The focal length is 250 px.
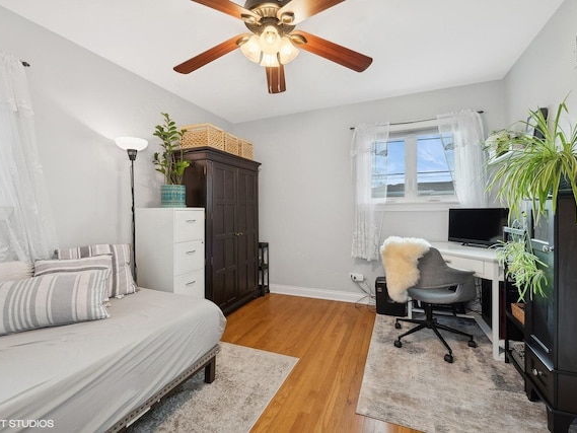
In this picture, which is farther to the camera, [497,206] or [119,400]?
[497,206]

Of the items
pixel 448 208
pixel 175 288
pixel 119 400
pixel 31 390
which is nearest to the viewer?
pixel 31 390

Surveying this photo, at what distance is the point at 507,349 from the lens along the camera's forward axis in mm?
1872

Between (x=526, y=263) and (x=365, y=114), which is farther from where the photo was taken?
(x=365, y=114)

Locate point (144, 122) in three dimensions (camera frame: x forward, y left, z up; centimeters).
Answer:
(268, 152, 100)

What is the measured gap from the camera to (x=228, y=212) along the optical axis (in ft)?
9.91

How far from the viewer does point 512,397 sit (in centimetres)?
155

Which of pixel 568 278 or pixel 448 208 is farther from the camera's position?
pixel 448 208

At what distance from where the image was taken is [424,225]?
2.98 meters

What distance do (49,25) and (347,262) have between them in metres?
3.61

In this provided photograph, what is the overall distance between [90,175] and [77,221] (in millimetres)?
410

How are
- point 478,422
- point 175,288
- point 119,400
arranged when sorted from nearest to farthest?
point 119,400 → point 478,422 → point 175,288

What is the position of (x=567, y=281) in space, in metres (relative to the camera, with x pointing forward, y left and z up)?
(1.23, -1.42, -0.33)

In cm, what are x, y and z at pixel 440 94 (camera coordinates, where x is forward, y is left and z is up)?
(289, -179, 143)

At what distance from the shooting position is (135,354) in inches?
48.7

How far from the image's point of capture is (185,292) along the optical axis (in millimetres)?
2402

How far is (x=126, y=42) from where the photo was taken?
2118 mm

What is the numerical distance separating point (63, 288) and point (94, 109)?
1.63 m

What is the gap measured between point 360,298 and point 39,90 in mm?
3725

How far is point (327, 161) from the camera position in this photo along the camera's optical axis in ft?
11.3

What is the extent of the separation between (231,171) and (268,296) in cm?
182

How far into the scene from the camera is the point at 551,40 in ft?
5.95

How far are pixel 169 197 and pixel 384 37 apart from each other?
239 centimetres
